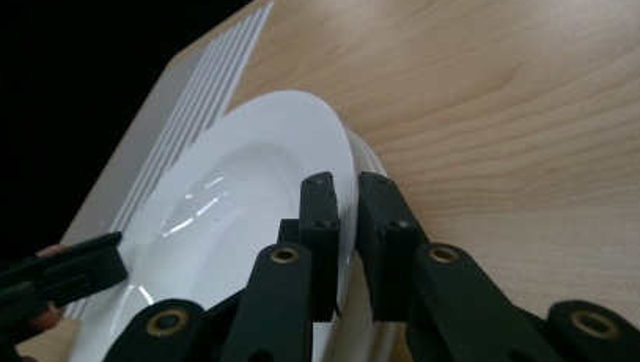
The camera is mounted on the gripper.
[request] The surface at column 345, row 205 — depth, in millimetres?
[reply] 105mm
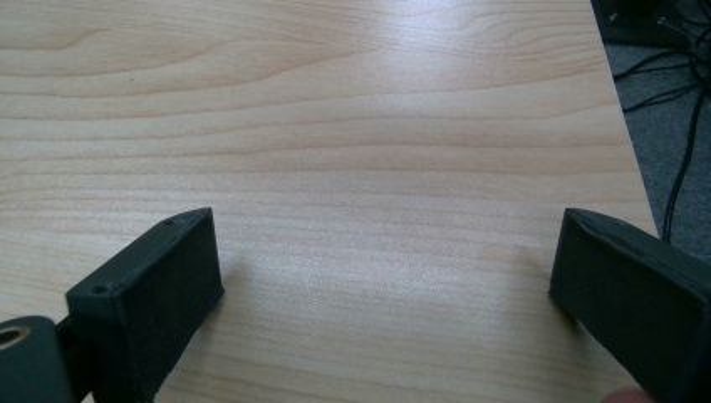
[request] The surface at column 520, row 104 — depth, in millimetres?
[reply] 130mm
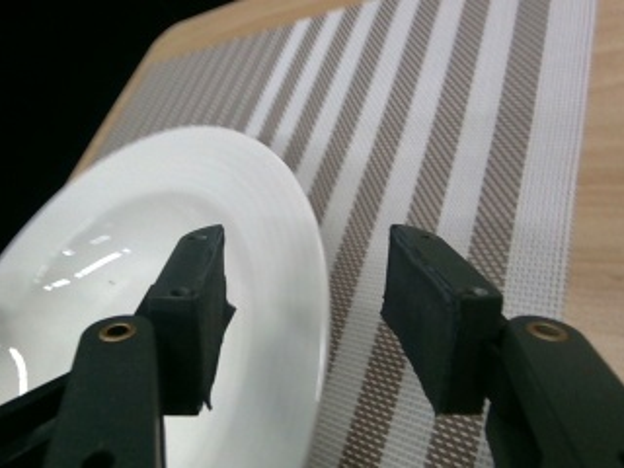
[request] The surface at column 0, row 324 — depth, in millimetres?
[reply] 194mm
